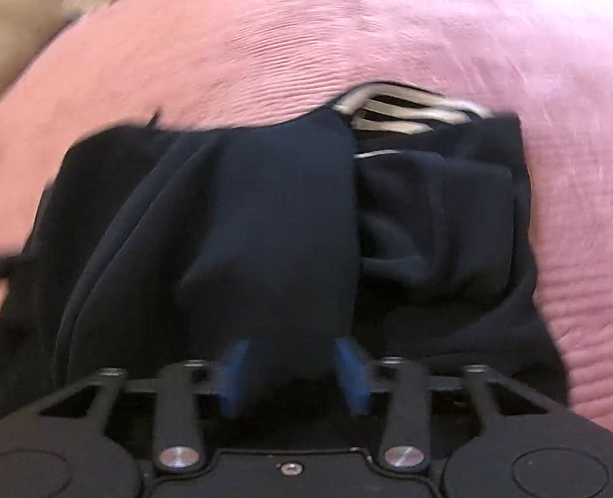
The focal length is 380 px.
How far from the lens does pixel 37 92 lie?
738 mm

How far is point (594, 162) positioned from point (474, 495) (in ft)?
1.009

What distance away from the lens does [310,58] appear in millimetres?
415

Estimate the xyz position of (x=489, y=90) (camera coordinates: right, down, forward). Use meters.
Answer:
(0.175, -0.151, 0.313)

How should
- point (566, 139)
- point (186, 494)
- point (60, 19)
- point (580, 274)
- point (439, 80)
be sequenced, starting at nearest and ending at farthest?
point (186, 494) → point (580, 274) → point (566, 139) → point (439, 80) → point (60, 19)

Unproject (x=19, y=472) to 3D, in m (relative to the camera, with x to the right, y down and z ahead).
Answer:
(-0.049, 0.038, 0.043)

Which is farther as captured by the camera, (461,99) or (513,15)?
(513,15)

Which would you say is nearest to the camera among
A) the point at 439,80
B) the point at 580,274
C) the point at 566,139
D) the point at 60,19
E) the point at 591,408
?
the point at 591,408

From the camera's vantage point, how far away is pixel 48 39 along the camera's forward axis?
110.9 cm

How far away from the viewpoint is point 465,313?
6.66 inches

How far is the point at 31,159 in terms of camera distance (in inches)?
20.23

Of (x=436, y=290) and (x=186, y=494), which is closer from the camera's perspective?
(x=186, y=494)

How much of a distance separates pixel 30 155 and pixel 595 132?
78.7cm

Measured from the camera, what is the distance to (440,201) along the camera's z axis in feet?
0.600

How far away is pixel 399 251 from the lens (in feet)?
0.610

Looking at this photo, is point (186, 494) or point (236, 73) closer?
point (186, 494)

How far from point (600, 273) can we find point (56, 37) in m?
1.772

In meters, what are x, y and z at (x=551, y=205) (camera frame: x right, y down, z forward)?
(0.178, -0.032, 0.235)

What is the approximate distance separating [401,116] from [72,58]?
3.158ft

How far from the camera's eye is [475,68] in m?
0.337

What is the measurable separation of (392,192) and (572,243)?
141 mm

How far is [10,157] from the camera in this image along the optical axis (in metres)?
0.567

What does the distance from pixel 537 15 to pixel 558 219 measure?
1.183 feet
